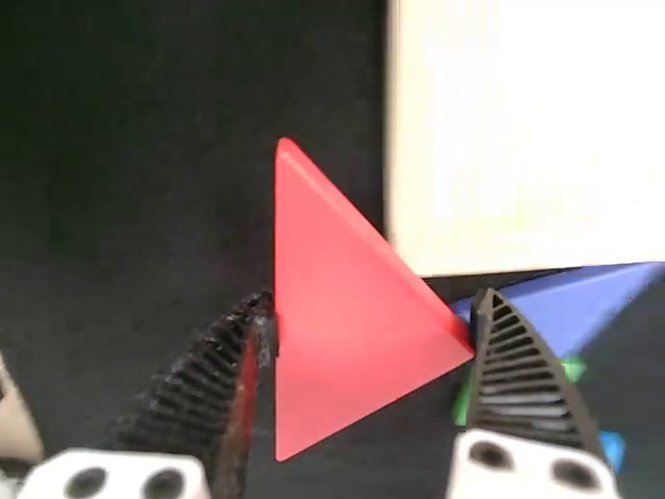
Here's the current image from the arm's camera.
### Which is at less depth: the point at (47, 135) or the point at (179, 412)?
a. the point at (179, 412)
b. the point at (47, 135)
a. the point at (179, 412)

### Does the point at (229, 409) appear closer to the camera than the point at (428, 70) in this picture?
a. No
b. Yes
b. Yes

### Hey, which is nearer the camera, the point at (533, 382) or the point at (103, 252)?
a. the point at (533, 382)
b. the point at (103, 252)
a. the point at (533, 382)

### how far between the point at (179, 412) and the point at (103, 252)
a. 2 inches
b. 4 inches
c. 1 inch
b. 4 inches

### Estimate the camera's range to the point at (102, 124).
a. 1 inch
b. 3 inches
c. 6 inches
c. 6 inches

